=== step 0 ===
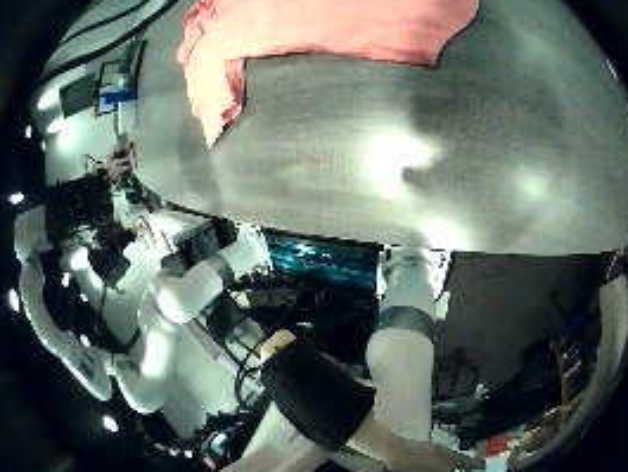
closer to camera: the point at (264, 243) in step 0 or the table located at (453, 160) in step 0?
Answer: table located at (453, 160) in step 0
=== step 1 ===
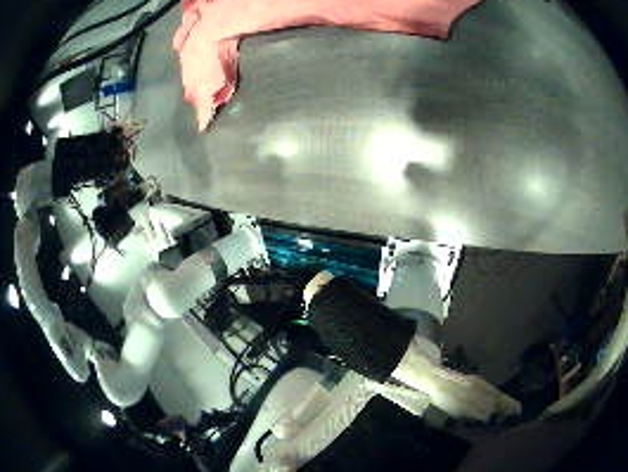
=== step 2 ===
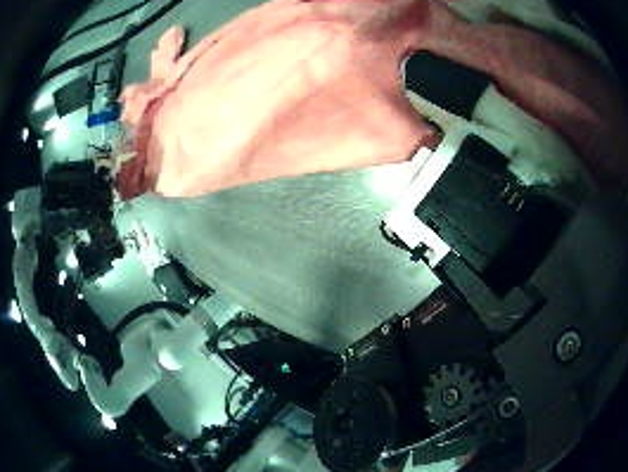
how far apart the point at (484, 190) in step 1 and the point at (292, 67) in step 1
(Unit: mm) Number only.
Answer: 275
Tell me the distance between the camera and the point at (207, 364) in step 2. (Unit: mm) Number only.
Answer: 3209
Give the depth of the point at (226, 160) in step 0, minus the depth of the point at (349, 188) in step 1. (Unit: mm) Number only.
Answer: 130
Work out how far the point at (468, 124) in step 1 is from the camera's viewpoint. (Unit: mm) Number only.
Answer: 115
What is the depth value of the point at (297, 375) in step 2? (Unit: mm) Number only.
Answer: 455
